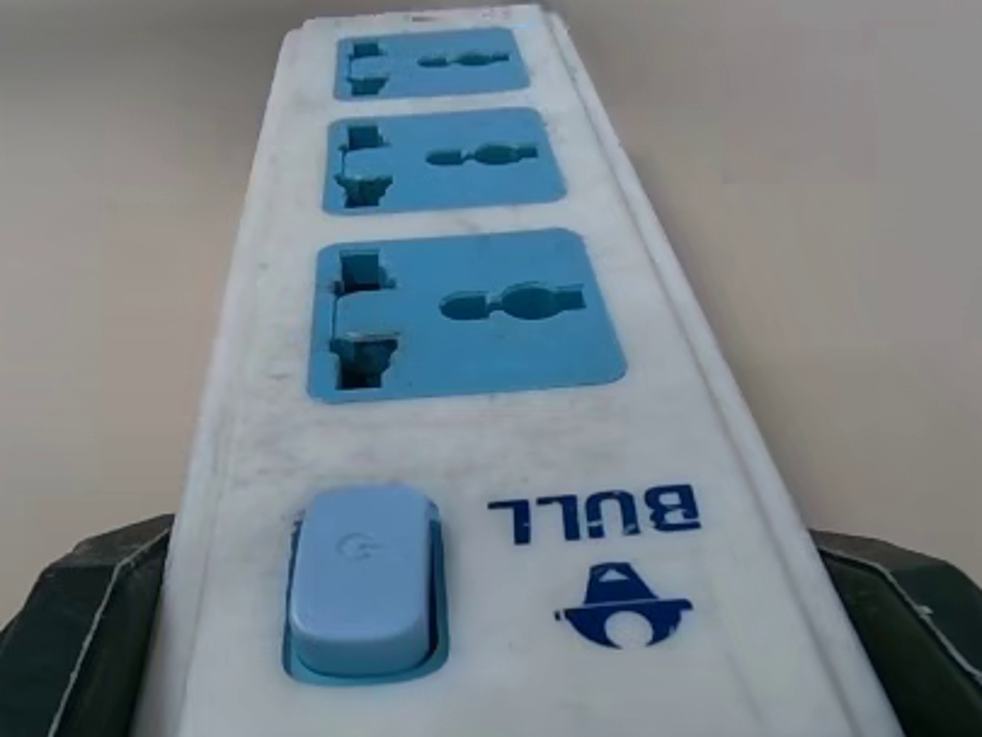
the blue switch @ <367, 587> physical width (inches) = 0.4
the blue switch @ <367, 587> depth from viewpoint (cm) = 7.1
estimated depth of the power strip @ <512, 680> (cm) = 6.9
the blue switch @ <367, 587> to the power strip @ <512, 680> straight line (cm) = 1.3
